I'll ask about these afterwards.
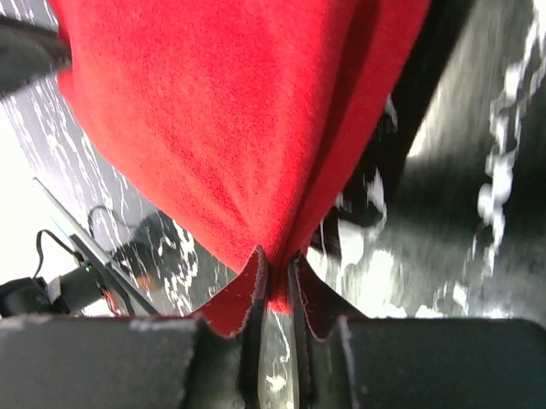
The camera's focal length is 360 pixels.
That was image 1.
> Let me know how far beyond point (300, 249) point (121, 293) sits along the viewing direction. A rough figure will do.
39 centimeters
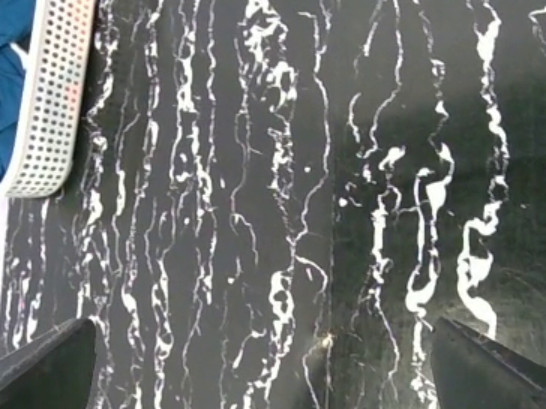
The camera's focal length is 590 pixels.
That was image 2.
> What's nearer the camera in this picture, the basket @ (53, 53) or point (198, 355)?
point (198, 355)
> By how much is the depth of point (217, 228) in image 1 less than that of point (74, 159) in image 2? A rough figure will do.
58 centimeters
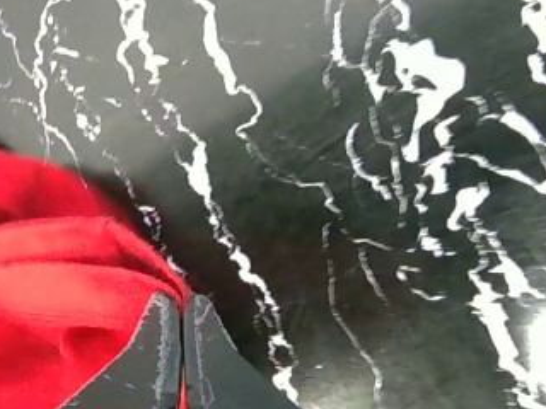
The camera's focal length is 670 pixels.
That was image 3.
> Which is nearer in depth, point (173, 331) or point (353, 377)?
point (173, 331)
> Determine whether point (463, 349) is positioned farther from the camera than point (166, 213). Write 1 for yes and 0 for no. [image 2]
0
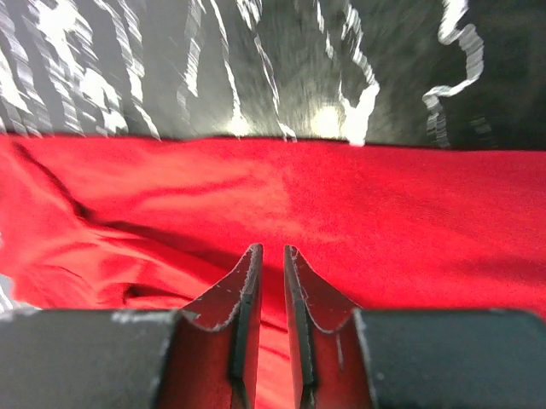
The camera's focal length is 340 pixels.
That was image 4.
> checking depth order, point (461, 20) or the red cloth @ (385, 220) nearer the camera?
point (461, 20)
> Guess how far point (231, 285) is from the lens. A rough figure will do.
10 centimeters
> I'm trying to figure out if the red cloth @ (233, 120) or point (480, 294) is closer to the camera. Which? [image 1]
point (480, 294)
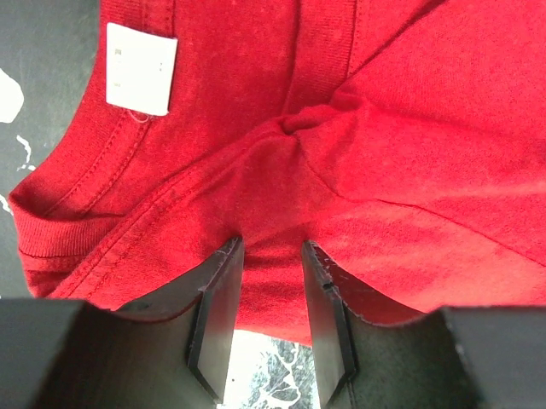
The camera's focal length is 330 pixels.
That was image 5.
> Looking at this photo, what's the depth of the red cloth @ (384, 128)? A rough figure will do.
12 centimeters
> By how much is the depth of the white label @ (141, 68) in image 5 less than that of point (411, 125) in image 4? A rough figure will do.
3 centimeters
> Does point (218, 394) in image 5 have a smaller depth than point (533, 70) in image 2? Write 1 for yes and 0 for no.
1
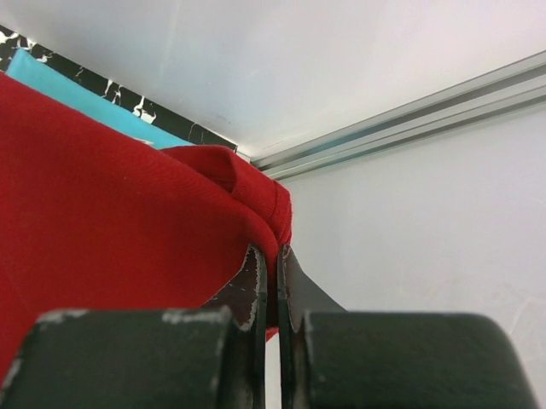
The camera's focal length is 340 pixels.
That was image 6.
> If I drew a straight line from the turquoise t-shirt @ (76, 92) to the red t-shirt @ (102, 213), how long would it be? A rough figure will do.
18 centimeters
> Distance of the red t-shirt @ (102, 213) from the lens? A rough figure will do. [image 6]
16 centimeters
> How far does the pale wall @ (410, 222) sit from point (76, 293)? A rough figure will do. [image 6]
26 centimeters
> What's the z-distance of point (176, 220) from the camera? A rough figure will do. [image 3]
36 centimeters
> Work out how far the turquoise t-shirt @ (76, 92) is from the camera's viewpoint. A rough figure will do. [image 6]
28 centimeters
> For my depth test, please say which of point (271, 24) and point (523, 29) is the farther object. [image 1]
point (271, 24)
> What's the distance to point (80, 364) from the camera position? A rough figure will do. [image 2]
13 centimeters
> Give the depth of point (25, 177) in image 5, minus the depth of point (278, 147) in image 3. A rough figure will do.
-22 centimeters
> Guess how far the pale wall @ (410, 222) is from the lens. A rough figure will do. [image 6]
30 centimeters
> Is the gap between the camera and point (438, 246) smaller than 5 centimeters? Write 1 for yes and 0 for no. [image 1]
0
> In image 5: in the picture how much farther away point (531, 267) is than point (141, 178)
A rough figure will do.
3 centimeters
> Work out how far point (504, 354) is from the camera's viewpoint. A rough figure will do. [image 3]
31 centimeters
